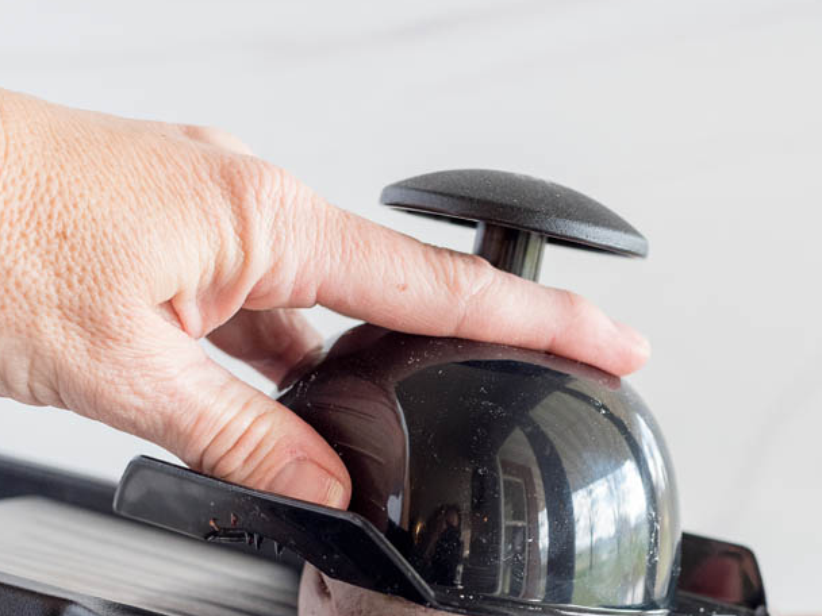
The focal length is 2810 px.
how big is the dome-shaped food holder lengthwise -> Roughly 133 millimeters at its longest.
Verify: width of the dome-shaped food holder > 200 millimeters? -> No.
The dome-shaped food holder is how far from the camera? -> Around 587 millimeters.
